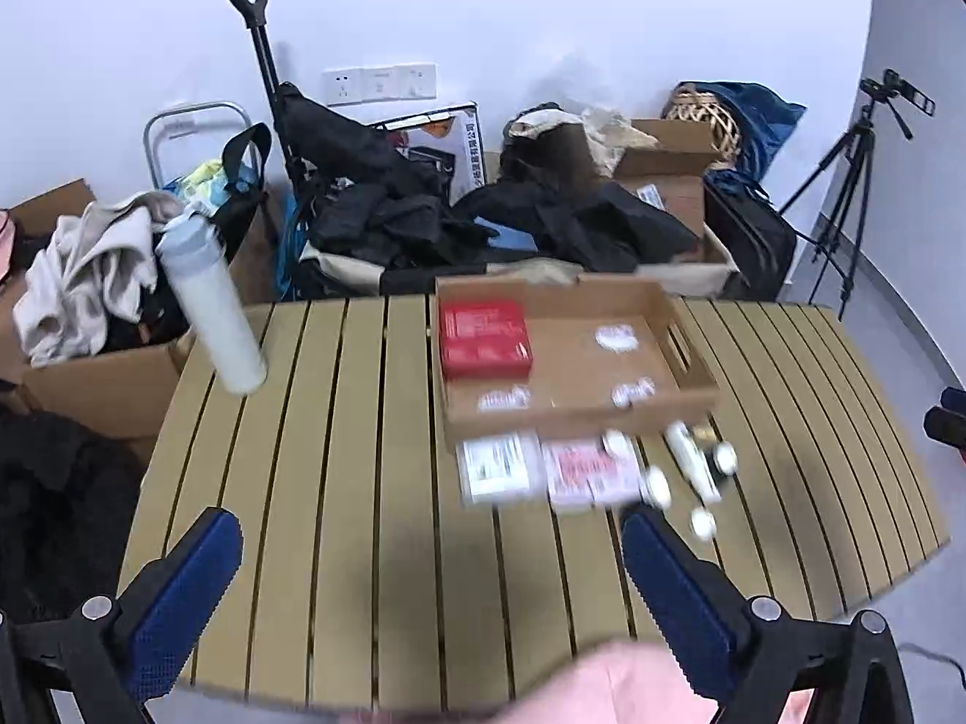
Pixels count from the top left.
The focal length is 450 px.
Question: Which has the larger distance to the camera, the slatted wooden table at x=324, y=501 or the trolley handle at x=258, y=32? Return JSON.
Answer: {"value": "trolley handle"}

Question: 200 millimetres of clearance, enough for the red box at x=483, y=338? Return JSON.
Answer: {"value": true}

Question: From the pink-and-white packet at x=588, y=473, how far is the shallow cardboard tray at x=689, y=353, in mm? Return JSON.
Answer: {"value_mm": 209}

Question: I'd like to know the distance between the trolley handle at x=258, y=32 and the white box at x=499, y=465. Measure in mm. Return JSON.
Answer: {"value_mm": 746}

Question: Could you tell me the width of the white box at x=499, y=465, in mm? Return JSON.
Answer: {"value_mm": 79}

Question: Tell me the distance between the camera and the shallow cardboard tray at x=689, y=353. Measure in mm. Return JSON.
Answer: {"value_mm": 485}

